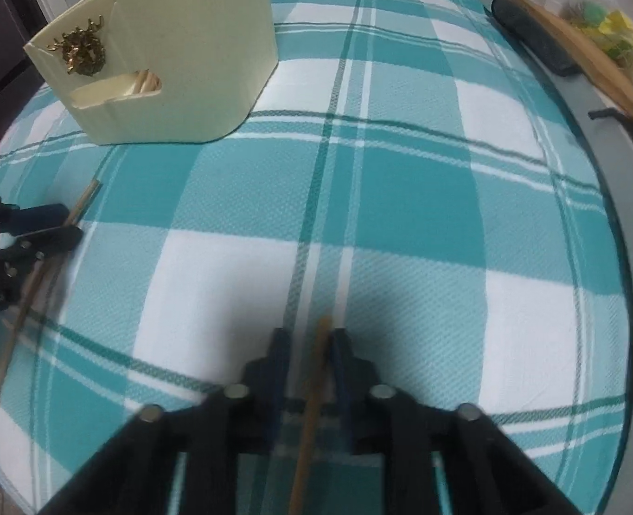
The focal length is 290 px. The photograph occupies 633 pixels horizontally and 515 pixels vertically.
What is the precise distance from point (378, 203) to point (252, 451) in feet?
0.423

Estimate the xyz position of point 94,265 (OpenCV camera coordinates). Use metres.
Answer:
(-0.140, 0.005, 0.139)

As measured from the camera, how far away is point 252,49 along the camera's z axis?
0.496 ft

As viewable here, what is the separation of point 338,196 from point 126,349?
142mm

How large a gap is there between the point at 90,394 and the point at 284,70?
0.886 ft

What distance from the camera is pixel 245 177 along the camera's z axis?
0.158 metres

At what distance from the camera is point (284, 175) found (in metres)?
0.157

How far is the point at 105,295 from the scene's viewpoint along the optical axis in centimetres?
13.2

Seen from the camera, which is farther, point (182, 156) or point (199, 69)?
point (182, 156)

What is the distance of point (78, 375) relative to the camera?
11.4 cm

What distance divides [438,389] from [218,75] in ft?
0.655

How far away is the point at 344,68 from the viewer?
197mm

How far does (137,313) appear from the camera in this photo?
0.423 ft

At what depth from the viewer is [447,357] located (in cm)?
11.9

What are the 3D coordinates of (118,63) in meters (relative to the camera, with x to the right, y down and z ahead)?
(-0.109, -0.109, 0.101)

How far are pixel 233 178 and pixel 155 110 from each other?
0.072 metres

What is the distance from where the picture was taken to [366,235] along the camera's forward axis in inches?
5.61

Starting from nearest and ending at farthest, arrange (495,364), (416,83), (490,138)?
(495,364)
(490,138)
(416,83)

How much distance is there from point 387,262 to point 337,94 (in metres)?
0.131

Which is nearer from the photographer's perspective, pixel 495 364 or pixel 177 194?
pixel 495 364

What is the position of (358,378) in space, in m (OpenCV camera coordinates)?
(0.014, 0.040, 0.087)

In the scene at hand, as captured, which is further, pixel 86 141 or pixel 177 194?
pixel 86 141

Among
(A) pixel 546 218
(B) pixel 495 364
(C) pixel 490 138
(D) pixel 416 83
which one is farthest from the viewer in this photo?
(D) pixel 416 83
